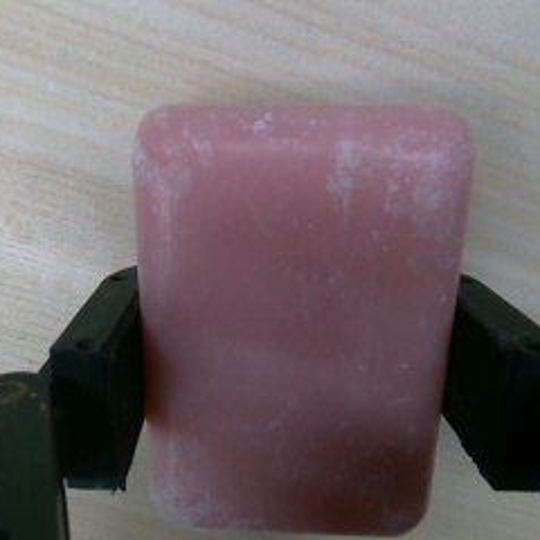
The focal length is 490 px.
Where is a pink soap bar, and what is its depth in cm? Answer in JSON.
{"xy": [302, 199], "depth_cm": 6.9}
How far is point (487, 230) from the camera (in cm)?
10.1
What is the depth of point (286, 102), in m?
0.10
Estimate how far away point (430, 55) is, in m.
0.09
